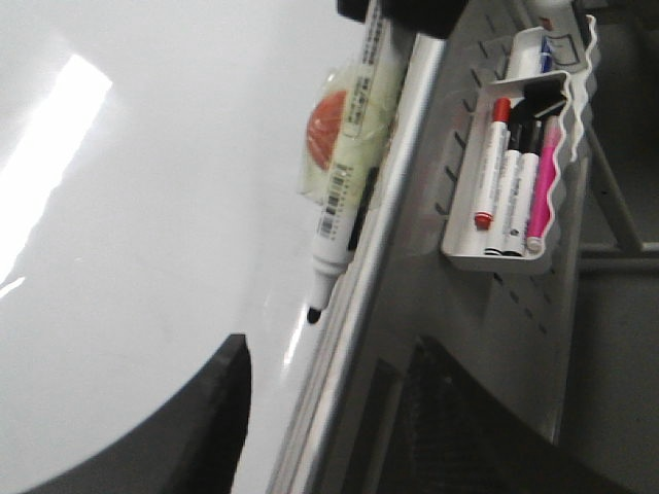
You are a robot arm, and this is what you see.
- aim check on the marker @ x=372, y=100, tolerance 3 centimetres
Return a boolean.
- False
- Quick one: fingertip distance to the red cap @ x=501, y=105? Report lengths in centimeters. Roughly is fine. Say it as you would aloud.
- Forty-five centimetres
- Along the approach direction, how far must the gripper still advance to reach the marker @ x=372, y=100? Report lengths in centimeters. Roughly is fine. Say it as you would aloud.
- Five centimetres
